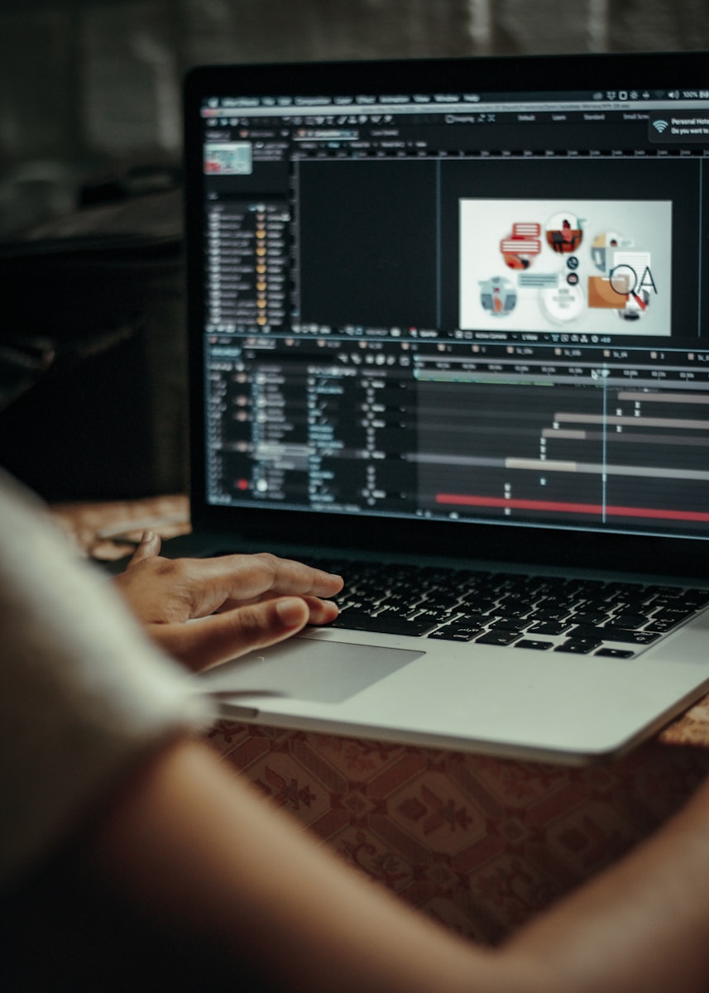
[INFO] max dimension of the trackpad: 0.126 meters
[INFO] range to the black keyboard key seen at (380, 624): 1.101 meters
